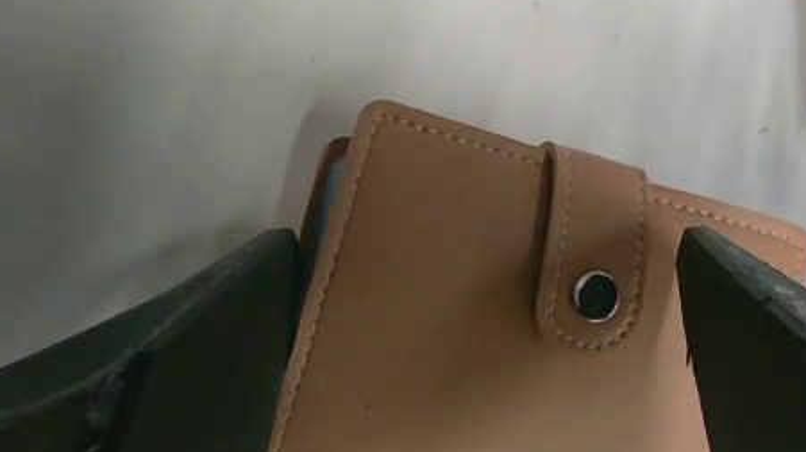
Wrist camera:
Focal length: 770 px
Q1. Where would you grab the round metal snap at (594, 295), its left or right side, to pull it out toward the nearest side edge of the image?
a: left b: right
A1. b

Q2. If someone accidentally deleted half the image and the round metal snap vanished, which half went, left or right?
a: right b: left
A2. a

